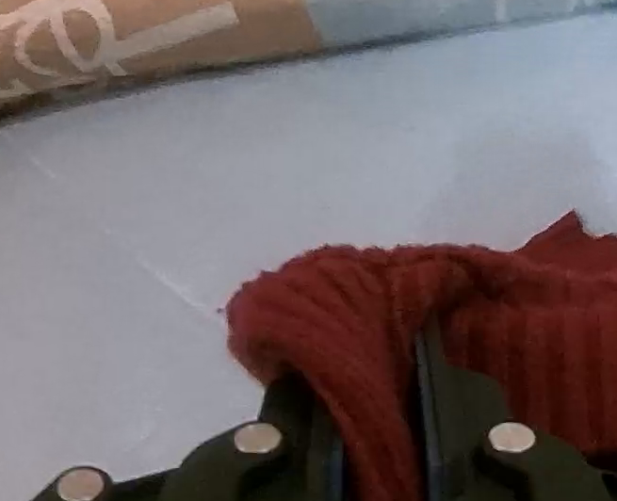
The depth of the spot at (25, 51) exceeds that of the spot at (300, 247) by 251 millimetres.
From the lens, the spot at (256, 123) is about 521 millimetres away.
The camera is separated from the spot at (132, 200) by 476 millimetres.
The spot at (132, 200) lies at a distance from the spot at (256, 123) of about 134 millimetres.
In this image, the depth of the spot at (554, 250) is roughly 293 millimetres.
